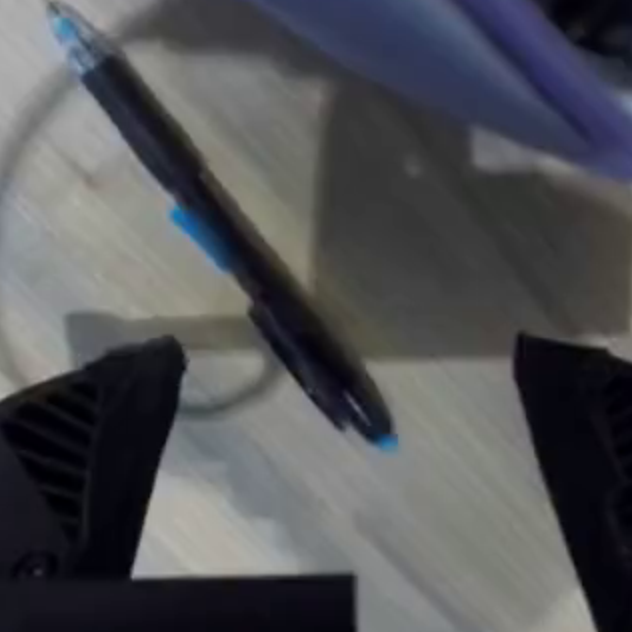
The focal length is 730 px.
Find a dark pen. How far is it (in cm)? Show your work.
Location: (337, 383)
Edge pixels: (47, 4), (387, 449)
Apparent size = √((387 − 47)² + (449 − 4)²) = 560 px
True size ≈ 15.2 cm
Depth = focal length × true size / apparent size = 730 × 15.2 / 560 = 19.8 cm
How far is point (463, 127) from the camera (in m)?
0.191
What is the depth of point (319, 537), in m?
0.244
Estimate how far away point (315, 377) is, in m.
0.212
